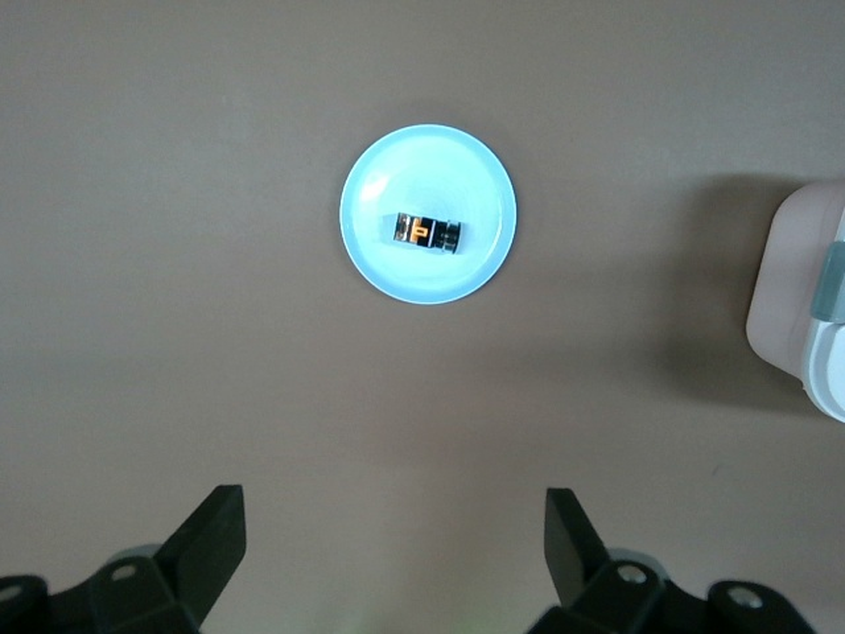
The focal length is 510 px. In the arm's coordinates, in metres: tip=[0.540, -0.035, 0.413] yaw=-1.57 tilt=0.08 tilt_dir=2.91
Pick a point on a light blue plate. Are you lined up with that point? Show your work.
Light blue plate: at (436, 172)
Spot straight below the gripper: (424, 317)
Offset right in the picture ≈ 0.015 m
Offset up in the picture ≈ 0.157 m
Picture right, in the arm's axes = (cos(yaw), sin(yaw)) = (cos(-1.57), sin(-1.57)) = (0.001, -1.000)
Picture up, in the arm's axes = (-sin(yaw), cos(yaw)) = (1.000, 0.001)
Move = offset right × picture right + offset up × picture up = 0.015 × (0.001, -1.000) + 0.157 × (1.000, 0.001) = (0.157, -0.015) m
Target = tip + move = (0.540, -0.035) + (0.157, -0.015) = (0.697, -0.050) m
Length of the move = √(0.157² + (-0.015)²) = 0.158 m
Lined up (within 0.02 m)? 0.158 ≥ 0.02, so no
